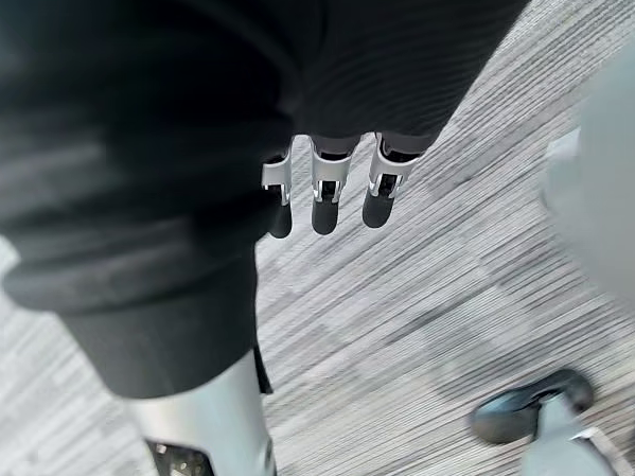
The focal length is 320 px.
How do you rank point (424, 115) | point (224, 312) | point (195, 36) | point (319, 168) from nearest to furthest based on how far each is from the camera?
point (195, 36) < point (224, 312) < point (424, 115) < point (319, 168)

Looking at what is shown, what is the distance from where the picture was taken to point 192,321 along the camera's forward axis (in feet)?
0.193

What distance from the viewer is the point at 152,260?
0.167 feet

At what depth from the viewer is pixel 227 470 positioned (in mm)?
66

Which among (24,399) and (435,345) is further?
(24,399)

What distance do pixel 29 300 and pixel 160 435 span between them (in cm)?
3.6

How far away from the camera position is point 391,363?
1.955 feet

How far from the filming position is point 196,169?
4.9cm

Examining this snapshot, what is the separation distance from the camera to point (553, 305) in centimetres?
51.2

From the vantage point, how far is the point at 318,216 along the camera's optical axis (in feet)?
0.650

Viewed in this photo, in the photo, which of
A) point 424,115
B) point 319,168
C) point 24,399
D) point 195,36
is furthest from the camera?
point 24,399

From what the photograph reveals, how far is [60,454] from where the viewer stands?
0.980 meters

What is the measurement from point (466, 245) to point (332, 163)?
47.3cm

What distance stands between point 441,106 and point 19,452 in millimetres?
1727

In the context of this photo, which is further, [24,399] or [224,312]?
[24,399]

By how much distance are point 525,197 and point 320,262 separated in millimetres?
361

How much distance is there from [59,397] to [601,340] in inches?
55.63

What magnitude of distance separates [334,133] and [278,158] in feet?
0.181

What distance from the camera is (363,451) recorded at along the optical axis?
61.3 cm

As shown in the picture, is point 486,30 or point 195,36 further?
point 486,30

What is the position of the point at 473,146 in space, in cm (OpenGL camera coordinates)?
(25.8, 15.0, -55.5)

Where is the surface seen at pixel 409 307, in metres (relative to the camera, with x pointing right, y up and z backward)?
(0.167, -0.128, -0.586)

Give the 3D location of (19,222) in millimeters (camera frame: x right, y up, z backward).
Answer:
(-41, 2, -42)
